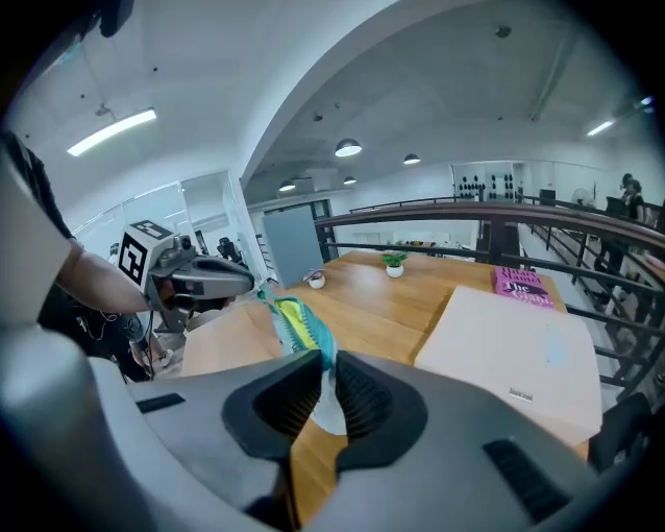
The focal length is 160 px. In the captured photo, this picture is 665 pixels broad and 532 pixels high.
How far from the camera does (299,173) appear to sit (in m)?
5.169

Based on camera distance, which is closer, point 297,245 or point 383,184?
point 297,245

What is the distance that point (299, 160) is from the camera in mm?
4583

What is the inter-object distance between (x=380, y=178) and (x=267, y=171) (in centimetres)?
425.3

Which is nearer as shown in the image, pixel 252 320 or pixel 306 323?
pixel 306 323

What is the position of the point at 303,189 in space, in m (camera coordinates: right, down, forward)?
(-1.016, -2.738, 5.277)

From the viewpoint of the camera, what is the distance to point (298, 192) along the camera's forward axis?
5244mm

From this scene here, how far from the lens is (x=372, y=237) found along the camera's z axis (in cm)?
667.5

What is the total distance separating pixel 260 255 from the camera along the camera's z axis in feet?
10.099

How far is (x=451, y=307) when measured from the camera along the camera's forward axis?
0.263 m

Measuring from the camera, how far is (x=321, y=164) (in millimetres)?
5269

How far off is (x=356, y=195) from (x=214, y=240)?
593.1 centimetres

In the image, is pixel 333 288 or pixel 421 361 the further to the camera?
pixel 333 288

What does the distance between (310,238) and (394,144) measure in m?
5.810

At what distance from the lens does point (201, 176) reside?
2108 millimetres

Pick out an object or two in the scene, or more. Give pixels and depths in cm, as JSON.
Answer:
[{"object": "fabric", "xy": [297, 324], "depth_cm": 12.7}]

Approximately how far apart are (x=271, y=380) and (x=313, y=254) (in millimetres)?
700

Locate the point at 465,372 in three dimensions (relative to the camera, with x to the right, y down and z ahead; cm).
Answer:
(18.2, 14.4, 15.0)
